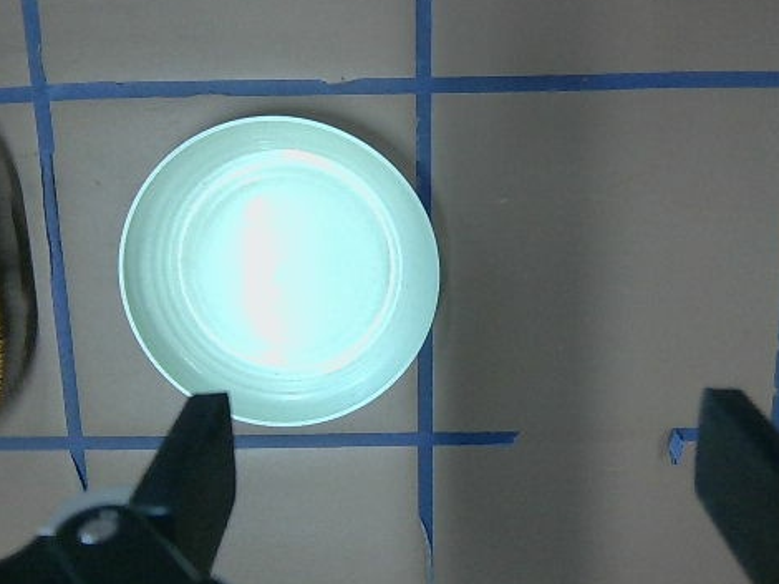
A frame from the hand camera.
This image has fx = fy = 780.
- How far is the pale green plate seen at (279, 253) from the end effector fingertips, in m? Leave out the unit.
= 0.343
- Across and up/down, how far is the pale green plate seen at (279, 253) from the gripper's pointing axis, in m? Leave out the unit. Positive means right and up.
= [-0.100, -0.047]
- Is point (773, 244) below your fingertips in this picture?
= no
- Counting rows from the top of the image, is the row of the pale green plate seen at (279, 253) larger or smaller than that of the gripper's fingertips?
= smaller
